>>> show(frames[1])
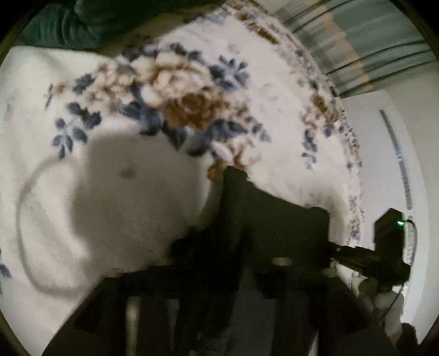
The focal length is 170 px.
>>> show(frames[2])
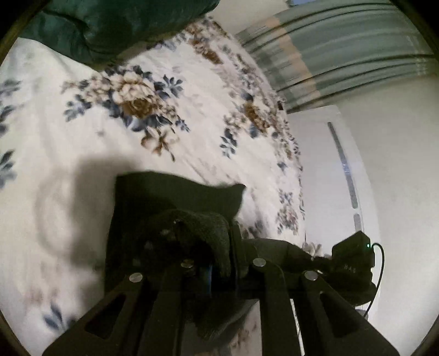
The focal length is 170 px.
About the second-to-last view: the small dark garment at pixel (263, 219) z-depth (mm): 164
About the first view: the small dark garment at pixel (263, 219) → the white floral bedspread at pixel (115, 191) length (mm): 136
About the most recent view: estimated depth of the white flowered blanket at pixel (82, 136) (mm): 153
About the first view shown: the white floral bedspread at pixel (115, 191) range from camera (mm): 97
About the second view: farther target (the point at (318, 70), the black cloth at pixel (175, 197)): point at (318, 70)
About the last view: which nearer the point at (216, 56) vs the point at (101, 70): point at (101, 70)
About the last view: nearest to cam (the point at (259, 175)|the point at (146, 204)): point at (146, 204)
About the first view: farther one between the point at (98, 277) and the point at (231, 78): point at (231, 78)
